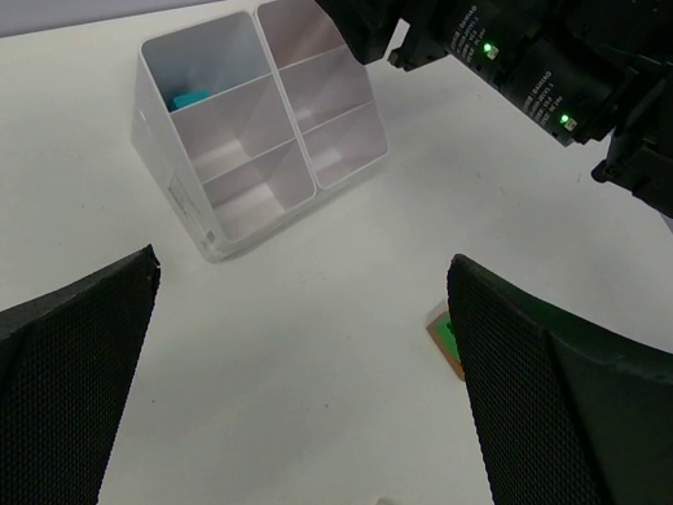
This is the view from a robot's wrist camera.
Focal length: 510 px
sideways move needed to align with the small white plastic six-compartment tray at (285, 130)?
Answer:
2.6cm to the left
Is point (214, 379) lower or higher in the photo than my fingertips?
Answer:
lower
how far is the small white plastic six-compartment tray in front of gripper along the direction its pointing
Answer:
23.6cm
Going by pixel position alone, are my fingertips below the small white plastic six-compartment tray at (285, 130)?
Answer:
yes
